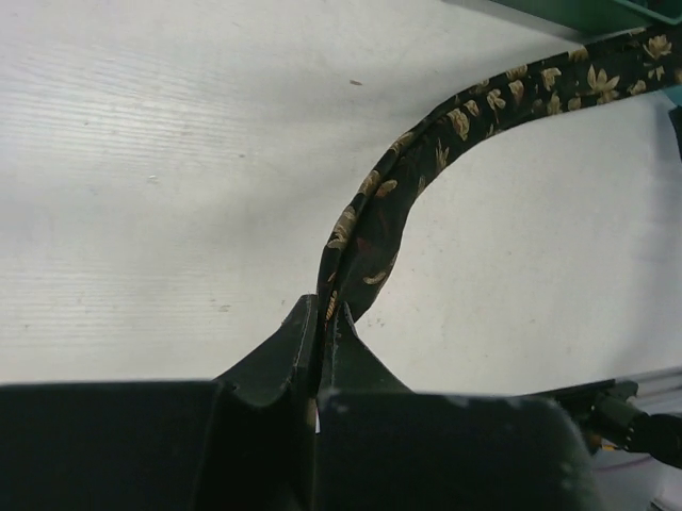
the surface at (46, 446) camera range = 30 mm
the surface at (659, 58) camera range = 440 mm
the surface at (325, 212) camera range = 388 mm
